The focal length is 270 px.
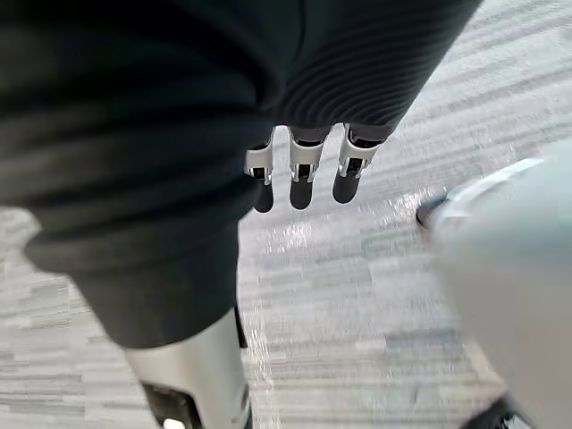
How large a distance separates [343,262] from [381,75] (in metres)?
0.52

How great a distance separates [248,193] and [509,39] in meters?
0.70

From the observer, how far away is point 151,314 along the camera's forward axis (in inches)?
2.23

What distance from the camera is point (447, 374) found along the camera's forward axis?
1.605 feet

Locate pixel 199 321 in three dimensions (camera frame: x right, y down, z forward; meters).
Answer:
(-0.018, 0.021, 0.061)

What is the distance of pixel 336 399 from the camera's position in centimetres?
54.9

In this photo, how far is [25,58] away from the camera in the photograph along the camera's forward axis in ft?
0.11

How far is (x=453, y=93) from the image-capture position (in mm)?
515

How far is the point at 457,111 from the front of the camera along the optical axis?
51.0cm

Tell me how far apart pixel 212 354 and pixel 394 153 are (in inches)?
22.05

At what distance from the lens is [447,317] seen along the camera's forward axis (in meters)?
0.50

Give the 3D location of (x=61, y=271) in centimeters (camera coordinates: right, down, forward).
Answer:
(-4.3, 0.9, 5.3)

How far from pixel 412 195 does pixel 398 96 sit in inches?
19.02

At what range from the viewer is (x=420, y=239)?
517mm

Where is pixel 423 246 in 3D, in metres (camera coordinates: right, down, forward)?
(0.272, 0.039, 0.515)

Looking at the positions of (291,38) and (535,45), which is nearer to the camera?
(291,38)

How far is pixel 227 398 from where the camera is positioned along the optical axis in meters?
0.07

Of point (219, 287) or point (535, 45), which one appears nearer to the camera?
point (219, 287)

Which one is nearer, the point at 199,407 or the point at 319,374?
the point at 199,407

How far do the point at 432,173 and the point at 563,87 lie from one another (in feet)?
0.86

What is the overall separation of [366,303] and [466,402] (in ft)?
0.75
